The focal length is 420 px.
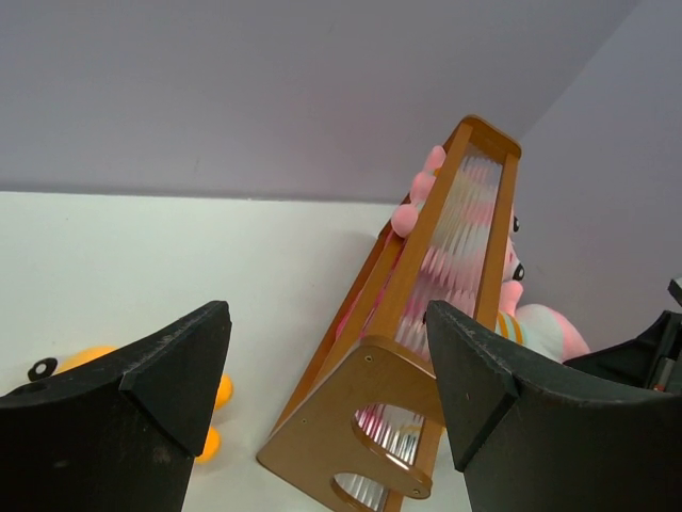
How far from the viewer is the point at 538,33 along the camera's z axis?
70.5 cm

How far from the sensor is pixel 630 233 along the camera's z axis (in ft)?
2.472

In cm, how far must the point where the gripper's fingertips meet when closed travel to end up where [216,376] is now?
4.4

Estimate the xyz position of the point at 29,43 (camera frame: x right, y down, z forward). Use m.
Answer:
(-0.341, -0.237, 0.448)

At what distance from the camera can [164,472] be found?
0.095 m

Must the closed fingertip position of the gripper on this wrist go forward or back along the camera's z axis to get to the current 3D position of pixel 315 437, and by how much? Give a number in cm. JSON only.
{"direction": "forward", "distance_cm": 24.8}

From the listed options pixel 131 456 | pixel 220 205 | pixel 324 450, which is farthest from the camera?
pixel 220 205

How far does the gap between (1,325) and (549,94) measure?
97.9cm

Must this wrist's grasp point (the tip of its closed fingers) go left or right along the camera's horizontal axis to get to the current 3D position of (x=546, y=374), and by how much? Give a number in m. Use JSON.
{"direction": "right", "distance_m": 0.045}

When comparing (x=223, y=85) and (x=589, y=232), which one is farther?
(x=589, y=232)

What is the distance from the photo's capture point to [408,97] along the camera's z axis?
71.4cm

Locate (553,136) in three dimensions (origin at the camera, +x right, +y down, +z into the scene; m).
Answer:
(0.437, -0.263, 0.864)

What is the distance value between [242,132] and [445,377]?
601mm

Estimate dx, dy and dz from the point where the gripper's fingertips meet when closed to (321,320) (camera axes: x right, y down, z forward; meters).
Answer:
(-0.030, 0.076, 0.509)

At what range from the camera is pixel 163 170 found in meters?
0.645

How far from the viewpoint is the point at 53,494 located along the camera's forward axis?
0.064m

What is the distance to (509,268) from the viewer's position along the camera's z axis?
58.9 cm

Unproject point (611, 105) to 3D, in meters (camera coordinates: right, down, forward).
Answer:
(0.499, -0.293, 0.771)

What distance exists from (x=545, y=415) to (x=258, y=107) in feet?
2.067

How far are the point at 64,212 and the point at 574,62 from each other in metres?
0.922

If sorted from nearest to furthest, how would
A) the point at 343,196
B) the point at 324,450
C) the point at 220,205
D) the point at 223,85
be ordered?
the point at 324,450
the point at 223,85
the point at 220,205
the point at 343,196

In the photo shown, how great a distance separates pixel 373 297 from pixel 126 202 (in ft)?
1.351

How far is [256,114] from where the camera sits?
0.627 m

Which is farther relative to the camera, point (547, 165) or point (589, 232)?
point (547, 165)

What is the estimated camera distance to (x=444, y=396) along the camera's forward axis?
127 mm

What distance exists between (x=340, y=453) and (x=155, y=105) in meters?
0.494

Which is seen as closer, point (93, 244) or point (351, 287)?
point (93, 244)
